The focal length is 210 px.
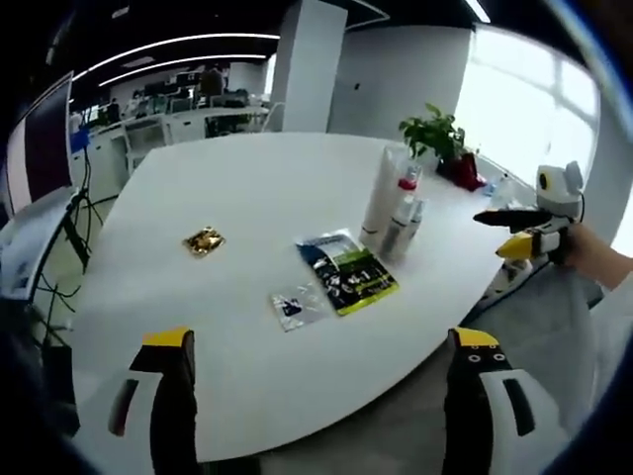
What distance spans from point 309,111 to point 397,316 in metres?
3.056

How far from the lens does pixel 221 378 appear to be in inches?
6.81

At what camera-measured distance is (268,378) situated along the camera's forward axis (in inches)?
7.36

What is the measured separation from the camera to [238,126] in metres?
2.795

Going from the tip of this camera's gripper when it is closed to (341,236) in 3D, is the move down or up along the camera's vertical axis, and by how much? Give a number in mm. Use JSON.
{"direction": "up", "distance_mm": 53}

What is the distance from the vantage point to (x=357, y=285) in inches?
12.20

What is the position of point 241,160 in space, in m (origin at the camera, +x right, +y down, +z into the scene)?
(-0.274, -0.264, 0.654)

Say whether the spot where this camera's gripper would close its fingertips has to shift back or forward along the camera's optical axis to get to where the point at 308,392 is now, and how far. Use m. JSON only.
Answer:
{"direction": "forward", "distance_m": 0.057}

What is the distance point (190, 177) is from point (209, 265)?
38.3cm

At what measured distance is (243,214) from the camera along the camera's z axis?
414mm

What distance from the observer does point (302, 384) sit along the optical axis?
18.8 cm

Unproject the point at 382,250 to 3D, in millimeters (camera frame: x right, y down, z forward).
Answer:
(109, 24, 363)

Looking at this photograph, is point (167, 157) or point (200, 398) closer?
point (200, 398)

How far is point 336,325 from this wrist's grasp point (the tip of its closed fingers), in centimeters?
14.8

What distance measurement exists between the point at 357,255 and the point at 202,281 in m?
0.258

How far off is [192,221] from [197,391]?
324mm

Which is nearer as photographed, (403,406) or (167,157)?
(403,406)

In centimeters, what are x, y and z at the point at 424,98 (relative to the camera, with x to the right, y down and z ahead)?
(135.0, -180.5, 203.5)

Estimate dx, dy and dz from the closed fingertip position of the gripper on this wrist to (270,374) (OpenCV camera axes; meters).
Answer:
(-0.053, 0.102, 0.067)

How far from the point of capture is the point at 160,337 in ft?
0.242

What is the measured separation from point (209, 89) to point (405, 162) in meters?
4.356

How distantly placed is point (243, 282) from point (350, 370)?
7.42 inches

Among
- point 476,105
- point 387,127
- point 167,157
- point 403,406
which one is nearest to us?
point 403,406

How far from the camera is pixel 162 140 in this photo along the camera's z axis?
1299mm

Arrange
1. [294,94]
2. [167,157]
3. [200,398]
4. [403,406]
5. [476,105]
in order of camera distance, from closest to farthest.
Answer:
[200,398], [403,406], [167,157], [476,105], [294,94]

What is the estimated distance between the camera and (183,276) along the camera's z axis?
0.878 ft

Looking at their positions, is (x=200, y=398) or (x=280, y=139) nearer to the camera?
(x=200, y=398)
